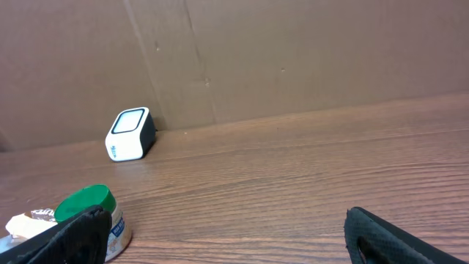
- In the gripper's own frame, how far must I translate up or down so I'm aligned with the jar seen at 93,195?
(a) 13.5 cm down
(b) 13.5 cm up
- a
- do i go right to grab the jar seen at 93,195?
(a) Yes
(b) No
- b
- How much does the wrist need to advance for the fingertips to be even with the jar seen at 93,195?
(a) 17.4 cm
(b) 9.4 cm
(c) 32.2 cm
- a
